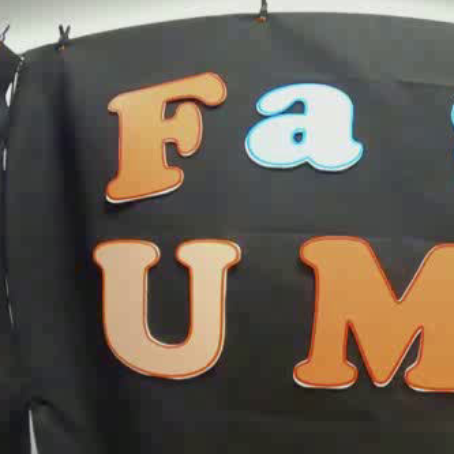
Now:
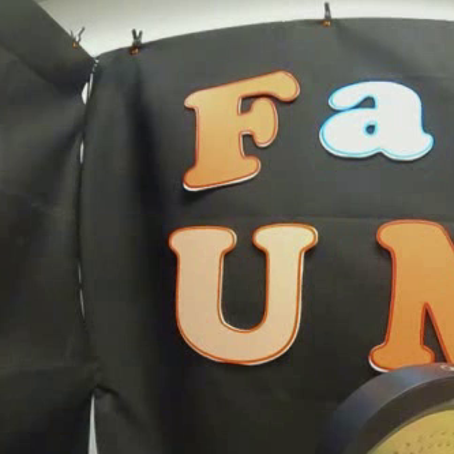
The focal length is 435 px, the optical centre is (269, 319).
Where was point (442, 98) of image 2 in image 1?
[375, 103]
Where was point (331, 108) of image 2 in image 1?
[259, 113]
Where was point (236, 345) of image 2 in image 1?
[164, 360]
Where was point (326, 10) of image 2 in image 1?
[262, 3]
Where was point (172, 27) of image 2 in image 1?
[100, 22]
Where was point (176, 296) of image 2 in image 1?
[103, 311]
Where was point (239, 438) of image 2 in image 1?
[172, 447]
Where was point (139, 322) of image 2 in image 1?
[70, 333]
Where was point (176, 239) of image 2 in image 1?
[100, 253]
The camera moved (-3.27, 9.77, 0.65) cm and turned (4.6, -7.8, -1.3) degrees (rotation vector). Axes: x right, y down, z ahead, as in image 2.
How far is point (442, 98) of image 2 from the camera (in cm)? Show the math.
Match in image 1: (375, 103)
Lens distortion: too large to triangulate
Depth ≈ 73.7 cm
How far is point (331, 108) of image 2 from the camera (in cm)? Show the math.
Match in image 1: (259, 113)
Lens distortion: too large to triangulate
Depth ≈ 79.7 cm
